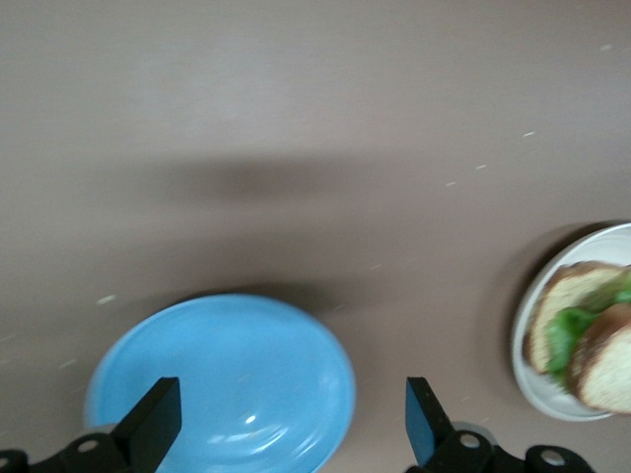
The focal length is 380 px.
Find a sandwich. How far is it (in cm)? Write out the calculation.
Position in the image: (577, 342)
Edges: (577, 263), (577, 397)
Span in pixels = 397 - 263 = 134 px
Actual span ≈ 11.5 cm
Depth = focal length * actual span / span in pixels = 380 * 11.5 / 134 = 32.6 cm
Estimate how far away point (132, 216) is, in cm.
27.7
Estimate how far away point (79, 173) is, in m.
0.264
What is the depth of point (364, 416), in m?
0.359
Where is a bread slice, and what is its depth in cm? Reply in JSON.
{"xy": [598, 371], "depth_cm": 31.0}
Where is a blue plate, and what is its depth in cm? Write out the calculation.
Position in the image: (263, 373)
Edges: (91, 383), (353, 383)
Span in pixels = 353 - 91 = 262 px
Actual span ≈ 20.0 cm
Depth = focal length * actual span / span in pixels = 380 * 20.0 / 262 = 29.0 cm
